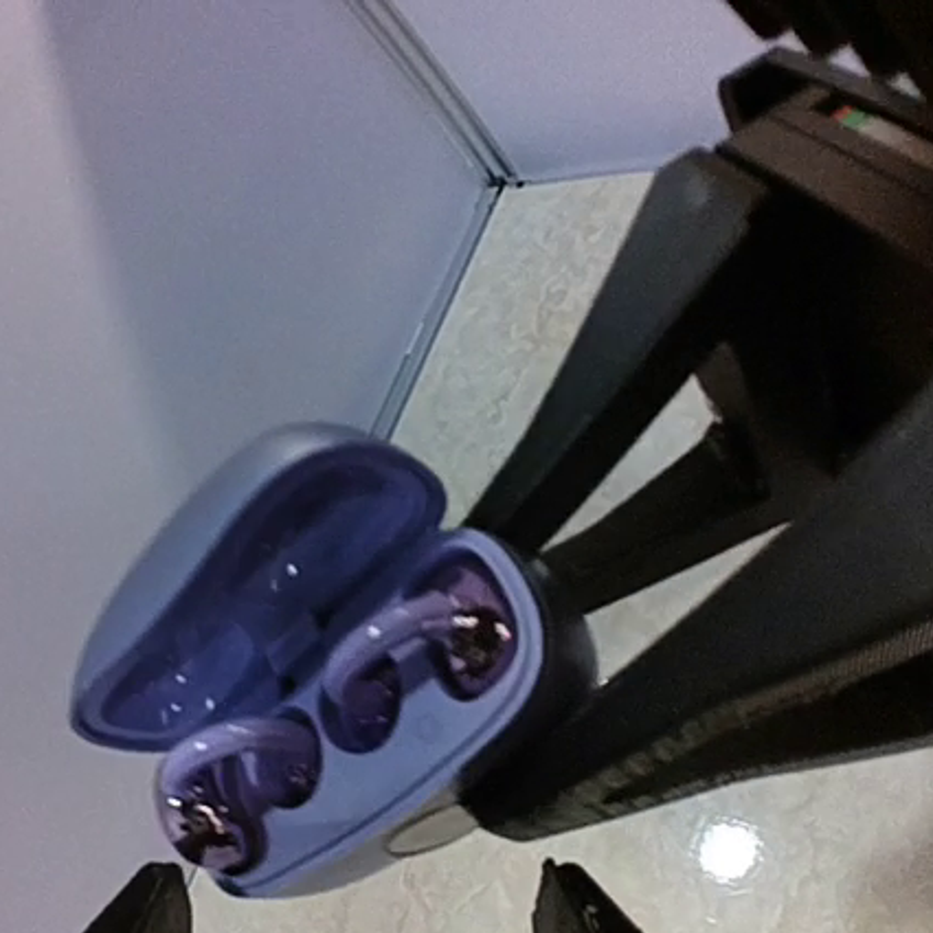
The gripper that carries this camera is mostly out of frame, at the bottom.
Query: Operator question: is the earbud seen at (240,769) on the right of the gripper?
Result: no
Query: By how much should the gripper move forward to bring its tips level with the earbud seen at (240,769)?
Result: 7 millimeters
